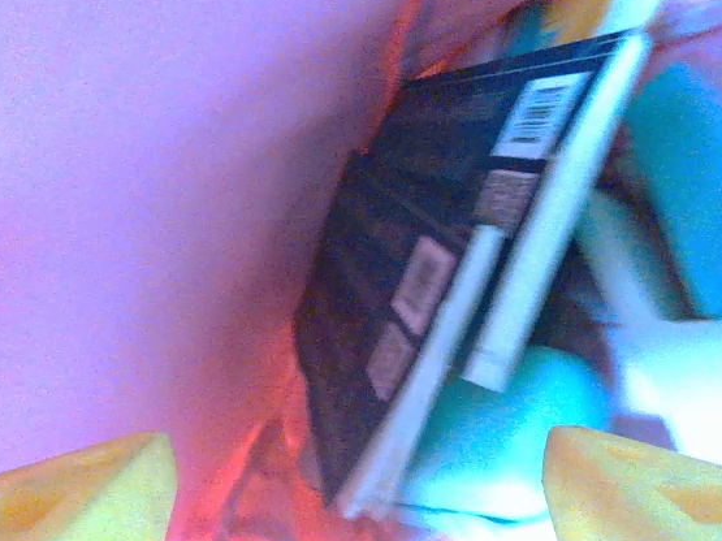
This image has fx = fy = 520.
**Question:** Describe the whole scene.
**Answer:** Two dark books or thin boxes with pale edges and barcode labels lie tilted, overlapping each other, beside a large, blurry purple-pink surface. Blue-green and white objects are behind them on the right, with reddish material at the lower left. Yellow gripper tips show in both bottom corners, and the image is grainy with a strong colour tint.

**Question:** closer one? the dark book located at (432,288) / the point at (573,329)
**Answer:** dark book located at (432,288)

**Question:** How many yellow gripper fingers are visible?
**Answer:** Two yellow gripper fingers are visible.

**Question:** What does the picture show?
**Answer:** A grainy close-up of two dark, book-like items with barcode labels among blurry colourful objects, with yellow gripper tips at the bottom.

